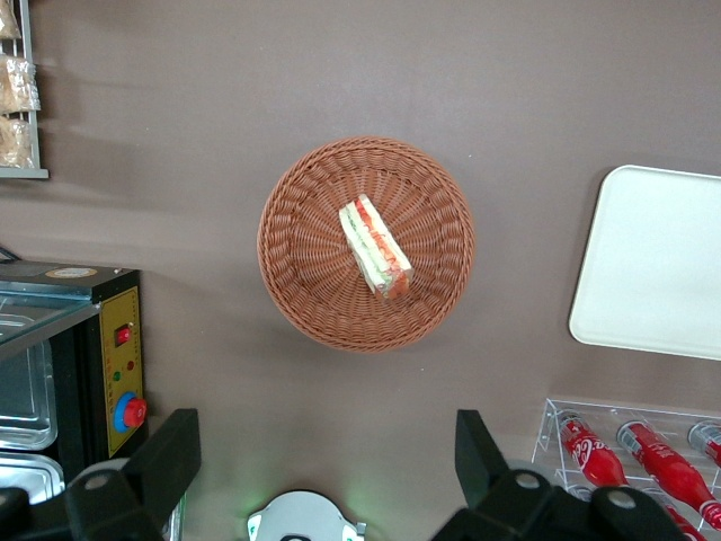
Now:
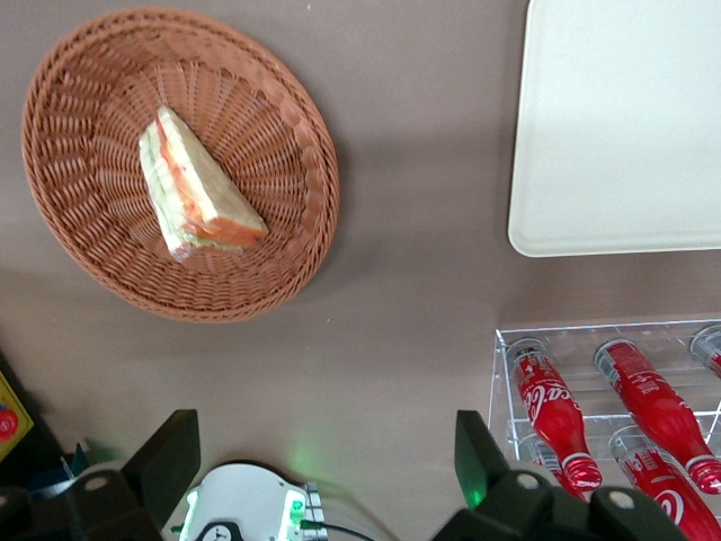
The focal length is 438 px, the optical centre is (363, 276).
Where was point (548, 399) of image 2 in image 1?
[595, 448]
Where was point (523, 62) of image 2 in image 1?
[595, 213]
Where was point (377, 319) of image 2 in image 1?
[460, 375]
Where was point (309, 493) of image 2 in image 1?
[357, 534]
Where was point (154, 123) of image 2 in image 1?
[353, 203]
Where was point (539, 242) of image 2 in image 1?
[588, 333]
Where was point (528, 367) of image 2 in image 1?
[575, 428]
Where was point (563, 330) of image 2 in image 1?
[597, 407]
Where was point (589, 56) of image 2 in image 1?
[635, 218]
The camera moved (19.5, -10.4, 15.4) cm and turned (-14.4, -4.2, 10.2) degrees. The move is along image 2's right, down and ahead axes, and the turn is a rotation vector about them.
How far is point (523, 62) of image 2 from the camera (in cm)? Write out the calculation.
Match in image 1: (595, 213)
Lens distortion: small
Without the rotation = (595, 213) rotated by (14.4, 4.2, -10.2) degrees = (633, 38)
Shift in x = 633 − 523 = 110 px
Pixels from centre = 633 − 363 = 270 px
Depth = (focal length × move right − pixels from centre × move ahead) ÷ shift = (438 × 19.5 − 270 × 15.4) ÷ 110 = (8541 − 4158) ÷ 110 = 4383 ÷ 110 = 39.8 cm
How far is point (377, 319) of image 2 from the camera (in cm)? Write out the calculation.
Match in image 1: (460, 375)
Lens distortion: small
Without the rotation = (460, 375) rotated by (14.4, 4.2, -10.2) degrees = (498, 243)
Shift in x = 498 − 377 = 121 px
Pixels from centre = 498 − 363 = 135 px
Depth = (focal length × move right − pixels from centre × move ahead) ÷ shift = (438 × 19.5 − 135 × 15.4) ÷ 121 = (8541 − 2079) ÷ 121 = 6462 ÷ 121 = 53.4 cm
